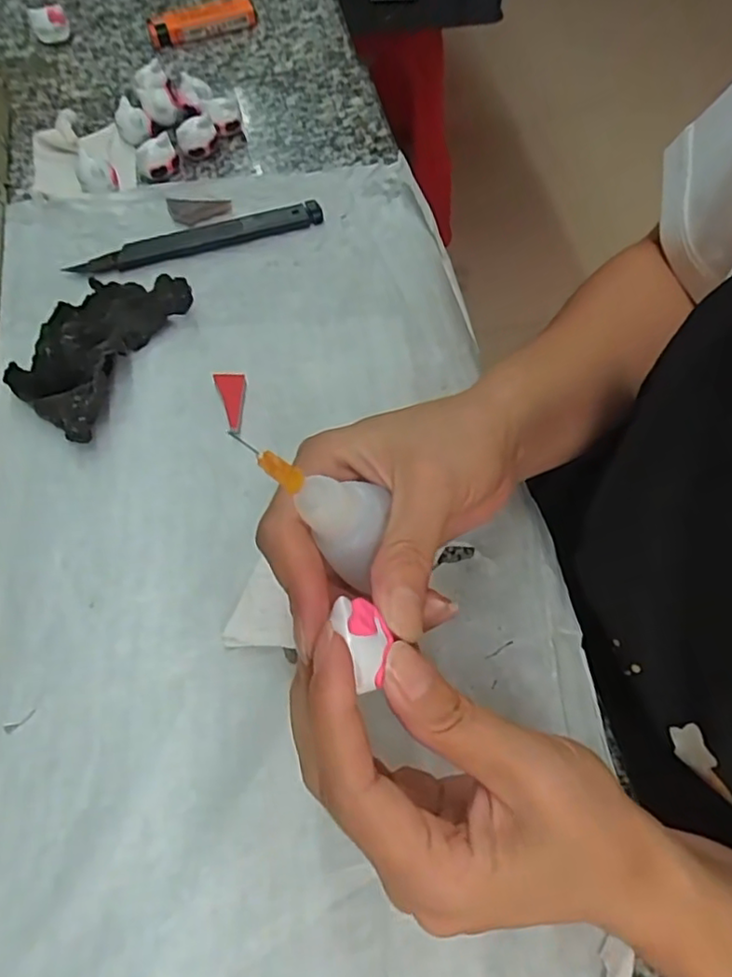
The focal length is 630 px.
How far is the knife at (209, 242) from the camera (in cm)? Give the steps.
Edges: (66, 271), (322, 211)
Physical span across the line of sight ~ 15.4 cm
Span in the image = sqrt((322 - 66)**2 + (271 - 211)**2) = 263 px
Distance = focal length * physical span / span in the image = 630 * 15.4 / 263 = 36.9 cm
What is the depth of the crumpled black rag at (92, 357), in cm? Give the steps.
Edges: (184, 279), (65, 437)
Physical span across the line of sight ~ 10.3 cm
Span in the image = sqrt((184 - 65)**2 + (437 - 279)**2) = 198 px
Distance = focal length * physical span / span in the image = 630 * 10.3 / 198 = 32.8 cm
